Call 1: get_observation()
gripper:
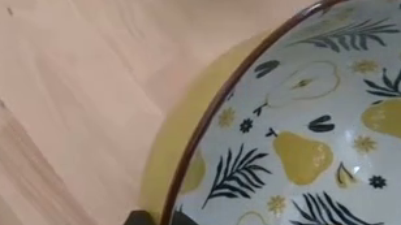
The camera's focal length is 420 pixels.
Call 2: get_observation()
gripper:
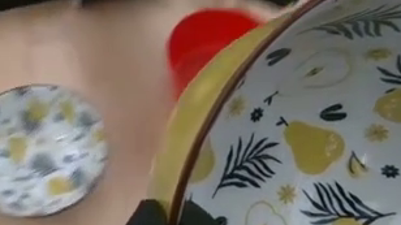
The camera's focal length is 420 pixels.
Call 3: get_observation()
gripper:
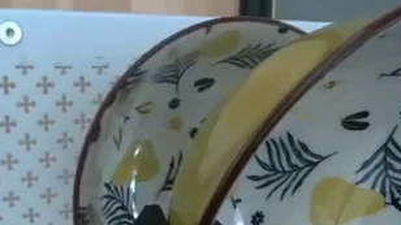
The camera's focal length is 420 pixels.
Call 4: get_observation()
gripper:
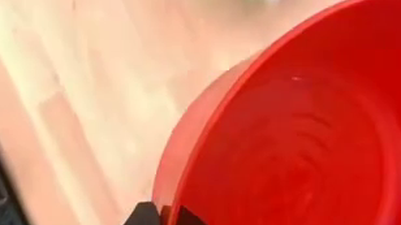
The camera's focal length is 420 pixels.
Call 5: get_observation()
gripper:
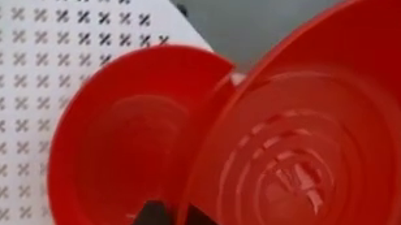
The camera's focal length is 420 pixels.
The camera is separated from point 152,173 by 22.5 cm.
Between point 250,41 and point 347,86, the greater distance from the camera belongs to point 250,41.
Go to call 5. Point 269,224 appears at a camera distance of 15.5 cm.
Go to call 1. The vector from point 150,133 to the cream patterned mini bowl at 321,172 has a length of 18.5 cm.
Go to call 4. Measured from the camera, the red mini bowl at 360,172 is 16.9 cm away.
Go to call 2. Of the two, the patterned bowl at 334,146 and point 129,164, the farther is point 129,164.
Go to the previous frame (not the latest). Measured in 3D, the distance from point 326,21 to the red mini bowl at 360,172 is 7.0 cm.
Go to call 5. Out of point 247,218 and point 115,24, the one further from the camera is point 115,24.
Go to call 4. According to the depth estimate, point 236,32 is 42.1 cm from the camera.
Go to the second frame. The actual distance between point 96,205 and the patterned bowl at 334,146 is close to 26.6 cm.
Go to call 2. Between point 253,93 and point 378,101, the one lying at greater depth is point 378,101.
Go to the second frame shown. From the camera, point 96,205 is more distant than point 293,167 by 21.3 cm.
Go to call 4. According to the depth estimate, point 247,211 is 15.3 cm from the camera.
